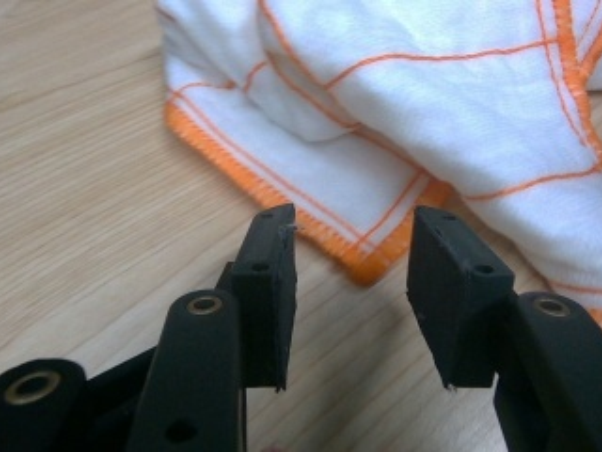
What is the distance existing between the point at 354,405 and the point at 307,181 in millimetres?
68

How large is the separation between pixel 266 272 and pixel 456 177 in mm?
60

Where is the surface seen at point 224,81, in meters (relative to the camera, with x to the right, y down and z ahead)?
(-0.027, -0.051, 0.146)

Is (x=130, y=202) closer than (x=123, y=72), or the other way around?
(x=130, y=202)

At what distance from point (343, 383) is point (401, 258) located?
40 millimetres

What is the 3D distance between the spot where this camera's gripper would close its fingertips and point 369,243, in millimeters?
12

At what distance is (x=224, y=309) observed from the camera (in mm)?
71

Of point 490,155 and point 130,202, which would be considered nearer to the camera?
point 490,155

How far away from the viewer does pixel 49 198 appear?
13.6cm

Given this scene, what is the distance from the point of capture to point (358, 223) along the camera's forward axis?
12.5 centimetres

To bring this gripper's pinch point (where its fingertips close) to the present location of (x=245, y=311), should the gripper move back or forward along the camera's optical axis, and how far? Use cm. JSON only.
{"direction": "back", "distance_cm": 3.5}

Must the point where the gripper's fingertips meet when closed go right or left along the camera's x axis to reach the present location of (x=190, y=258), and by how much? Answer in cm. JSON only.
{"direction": "left", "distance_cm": 4.7}

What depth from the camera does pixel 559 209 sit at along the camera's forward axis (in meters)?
0.10

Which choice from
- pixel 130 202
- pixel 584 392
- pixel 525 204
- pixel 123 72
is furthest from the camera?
pixel 123 72

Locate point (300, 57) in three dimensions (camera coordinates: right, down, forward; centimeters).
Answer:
(0.0, -4.6, 11.0)

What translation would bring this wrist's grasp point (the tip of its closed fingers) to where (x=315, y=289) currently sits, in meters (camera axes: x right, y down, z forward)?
(-0.010, 0.016, 0.007)

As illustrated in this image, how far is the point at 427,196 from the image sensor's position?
0.13 m

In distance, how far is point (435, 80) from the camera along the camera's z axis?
109 millimetres

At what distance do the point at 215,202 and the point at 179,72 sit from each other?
5.1 centimetres

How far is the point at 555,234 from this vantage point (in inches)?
3.93

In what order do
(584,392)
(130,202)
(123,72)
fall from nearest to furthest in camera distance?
(584,392)
(130,202)
(123,72)

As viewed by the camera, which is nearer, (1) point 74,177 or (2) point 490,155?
(2) point 490,155

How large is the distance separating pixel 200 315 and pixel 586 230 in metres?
0.10

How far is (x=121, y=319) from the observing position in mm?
115

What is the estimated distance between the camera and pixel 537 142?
115 millimetres

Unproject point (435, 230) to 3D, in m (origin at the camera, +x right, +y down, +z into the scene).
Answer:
(0.028, 0.001, 0.084)

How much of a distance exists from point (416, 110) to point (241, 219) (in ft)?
0.20
